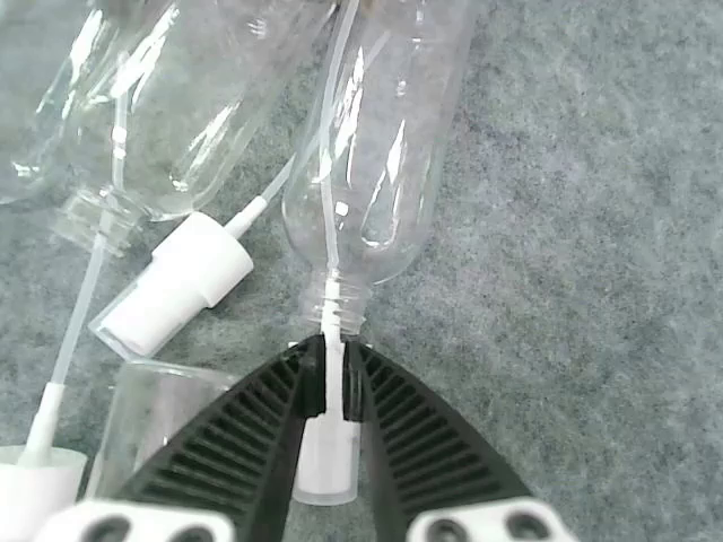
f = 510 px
Looking at this photo, what's the depth of the spot at (210, 26)?
1: 17.7 centimetres 2: 29.0 centimetres
1
how far away is the spot at (322, 230) from the spot at (210, 26)
1: 8.7 centimetres 2: 16.8 centimetres
1
For this image, determine the depth of the spot at (262, 110).
1: 2.7 centimetres 2: 5.0 centimetres 3: 9.2 centimetres 4: 17.2 centimetres
4
i need the depth for the spot at (192, 403)
1: 8.6 centimetres 2: 5.5 centimetres 3: 3.5 centimetres 4: 13.6 centimetres
4
which is nearer, the spot at (660, 25) or the spot at (243, 349)
1: the spot at (660, 25) 2: the spot at (243, 349)
2
How far does the spot at (322, 230) lie from the point of view of this shot?
1: 81.2 centimetres 2: 26.7 centimetres 3: 15.3 centimetres 4: 46.5 centimetres
3
What distance is the spot at (284, 213) from the camera at?
1: 29.6 centimetres 2: 16.0 centimetres
2
